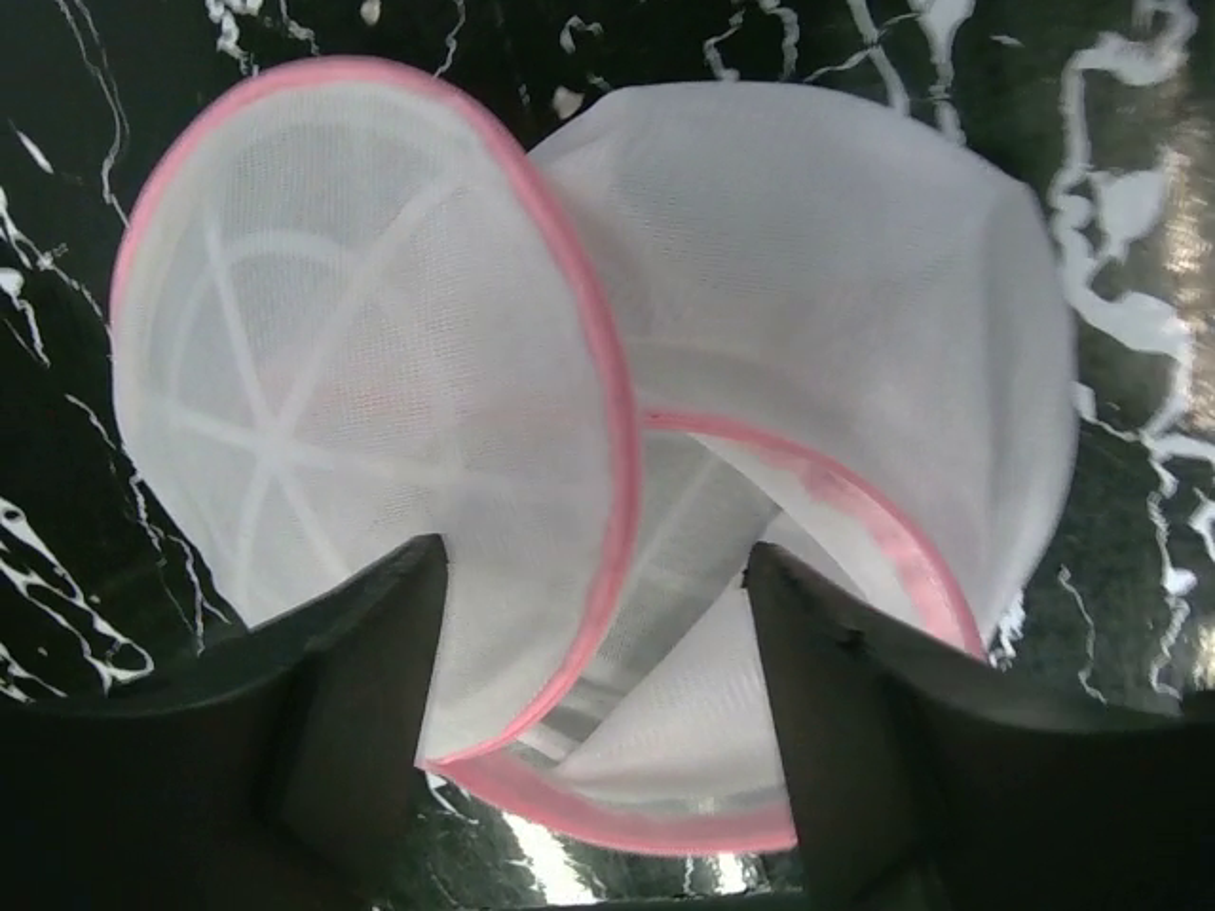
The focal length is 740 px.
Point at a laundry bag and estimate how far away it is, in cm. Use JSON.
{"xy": [382, 317], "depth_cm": 14.7}
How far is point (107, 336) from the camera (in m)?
0.211
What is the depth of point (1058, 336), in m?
0.150
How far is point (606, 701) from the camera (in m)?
0.199
